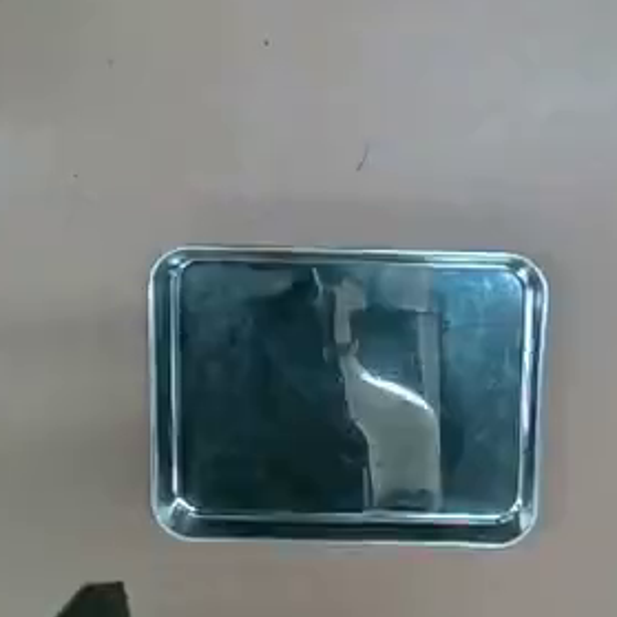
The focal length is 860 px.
### Can you estimate how wide the metal tray at [348, 392] actually is?
Options: 474mm | 264mm
264mm

